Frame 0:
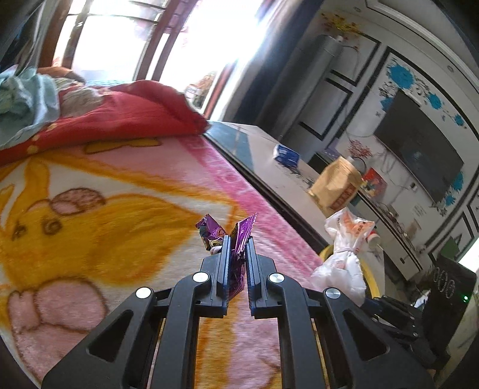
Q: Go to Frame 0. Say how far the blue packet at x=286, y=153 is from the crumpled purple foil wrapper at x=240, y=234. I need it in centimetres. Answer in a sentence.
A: A straight line from the blue packet at x=286, y=153 to the crumpled purple foil wrapper at x=240, y=234 would be 97.6 cm long.
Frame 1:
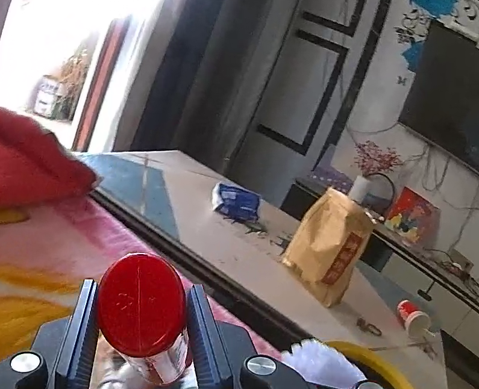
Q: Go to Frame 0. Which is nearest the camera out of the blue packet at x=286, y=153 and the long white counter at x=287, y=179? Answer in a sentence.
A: Of the blue packet at x=286, y=153 and the long white counter at x=287, y=179, the camera is closer to the long white counter.
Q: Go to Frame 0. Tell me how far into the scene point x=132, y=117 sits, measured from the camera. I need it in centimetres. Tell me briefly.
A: Point x=132, y=117 lies at roughly 29.9 cm from the camera.
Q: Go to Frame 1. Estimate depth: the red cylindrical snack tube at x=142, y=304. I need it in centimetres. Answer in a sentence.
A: From the lens, the red cylindrical snack tube at x=142, y=304 is about 10.5 cm away.
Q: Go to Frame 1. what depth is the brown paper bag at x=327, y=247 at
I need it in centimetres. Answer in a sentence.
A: The depth at the brown paper bag at x=327, y=247 is 91.0 cm.
